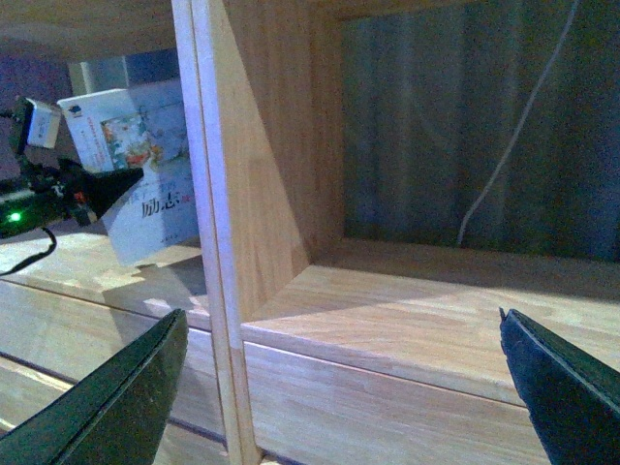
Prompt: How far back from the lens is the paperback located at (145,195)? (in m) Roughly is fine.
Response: Roughly 0.48m.

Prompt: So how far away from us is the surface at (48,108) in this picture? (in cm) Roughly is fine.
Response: Roughly 39cm.

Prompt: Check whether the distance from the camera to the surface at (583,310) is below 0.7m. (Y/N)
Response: Y.

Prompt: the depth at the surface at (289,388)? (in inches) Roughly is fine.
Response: Roughly 15in.

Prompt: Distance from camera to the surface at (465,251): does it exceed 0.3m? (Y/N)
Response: Y.

